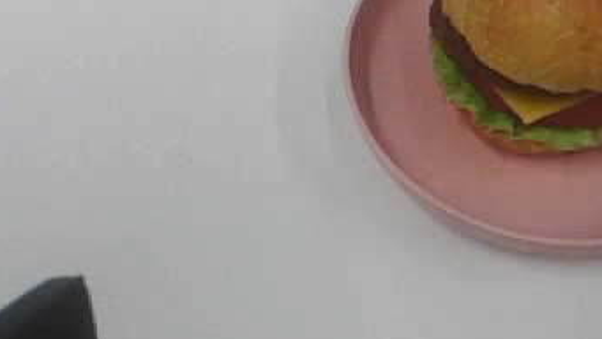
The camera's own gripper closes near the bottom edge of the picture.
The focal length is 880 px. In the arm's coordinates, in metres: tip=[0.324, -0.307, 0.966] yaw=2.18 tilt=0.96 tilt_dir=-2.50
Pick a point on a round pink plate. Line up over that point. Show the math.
Round pink plate: pixel (558, 232)
Where the gripper would land: below the image
Gap right in the image ≈ 0.057 m
Gap up in the image ≈ 0.125 m
Image right, in the arm's axes = (cos(yaw), sin(yaw)) = (cos(2.18), sin(2.18)) = (-0.572, 0.820)
Image up, in the arm's axes = (-sin(yaw), cos(yaw)) = (-0.820, -0.572)
Move = gap right × image right + gap up × image up = 0.057 × (-0.572, 0.820) + 0.125 × (-0.820, -0.572) = (-0.135, -0.025) m
Goal = tip + move = (0.324, -0.307) + (-0.135, -0.025) = (0.189, -0.332) m
Distance to move = √((-0.135)² + (-0.025)²) = 0.137 m
Lined up already (within 0.02 m)? 0.137 ≥ 0.02, so no
